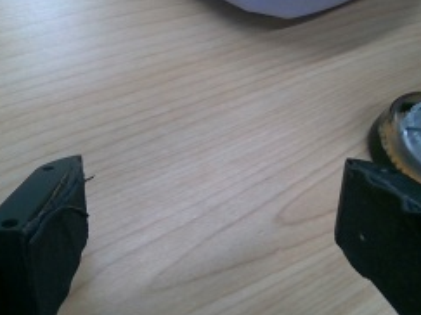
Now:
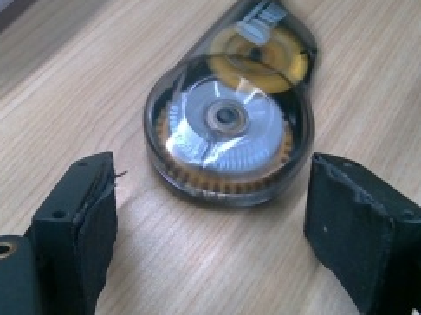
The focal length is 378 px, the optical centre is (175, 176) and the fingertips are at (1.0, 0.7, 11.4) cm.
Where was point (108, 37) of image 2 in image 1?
[393, 54]
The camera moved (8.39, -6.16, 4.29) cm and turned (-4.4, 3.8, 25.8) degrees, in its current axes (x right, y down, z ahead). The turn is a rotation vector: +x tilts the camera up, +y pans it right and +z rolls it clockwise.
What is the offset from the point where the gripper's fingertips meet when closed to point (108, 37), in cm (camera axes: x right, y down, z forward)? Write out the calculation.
In image 1: (393, 54)
Lens distortion: small
Without the rotation = (393, 54) rotated by (4.4, -3.8, -25.8) degrees = (288, -53)
Shift in x = 288 − 108 = 180 px
Pixels from centre = 288 − 175 = 113 px
Depth = (focal length × move right − pixels from centre × move ahead) ÷ shift = (378 × 8.39 − 113 × 4.29) ÷ 180 = (3171.42 − 484.77) ÷ 180 = 2686.65 ÷ 180 = 14.9 cm
Right of the camera = (x − centre x) × depth ÷ focal length = (108 − 175) × 14.9 ÷ 378 = -2.6 cm
Down from the camera = (y − centre y) × depth ÷ focal length = (37 − 176) × 14.9 ÷ 378 = -5.5 cm
From the fingertips = (right, down, depth) − fingertips = (-2.6, -5.5, 14.9) − (1.0, 0.7, 11.4) = (-3.6, -6.2, 3.5) cm
Would closing now pinch that exact spot? no
